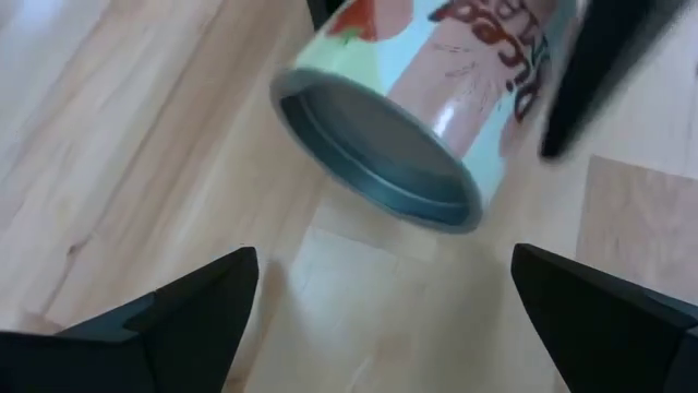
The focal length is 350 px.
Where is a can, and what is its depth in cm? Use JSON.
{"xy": [408, 94], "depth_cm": 7.2}
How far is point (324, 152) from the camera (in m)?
0.110
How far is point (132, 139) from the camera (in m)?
0.142
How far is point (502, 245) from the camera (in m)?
0.119
